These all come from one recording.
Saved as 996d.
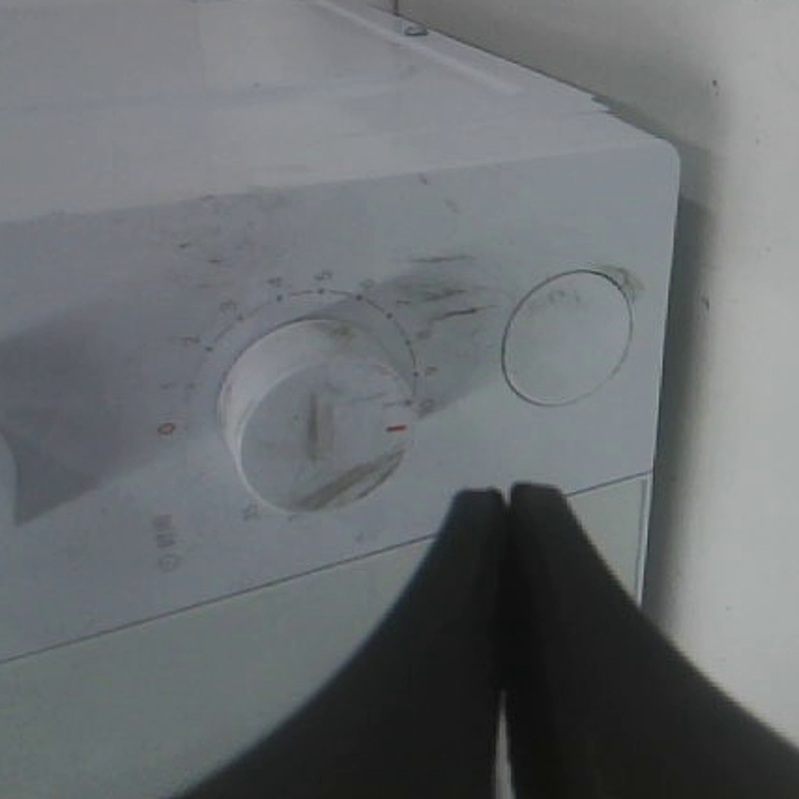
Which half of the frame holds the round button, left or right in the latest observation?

Right.

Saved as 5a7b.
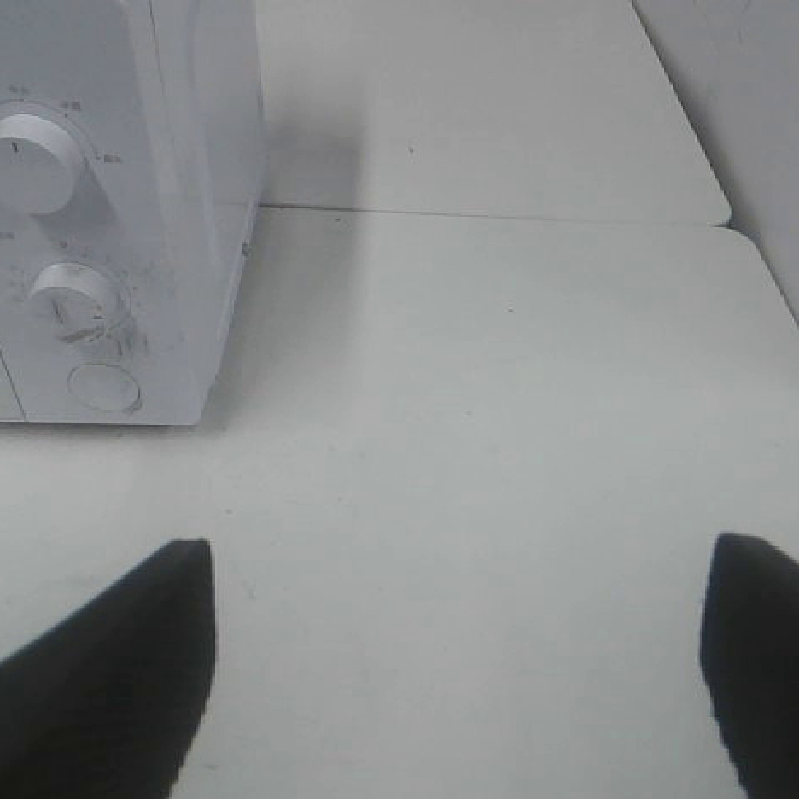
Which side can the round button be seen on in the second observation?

Left.

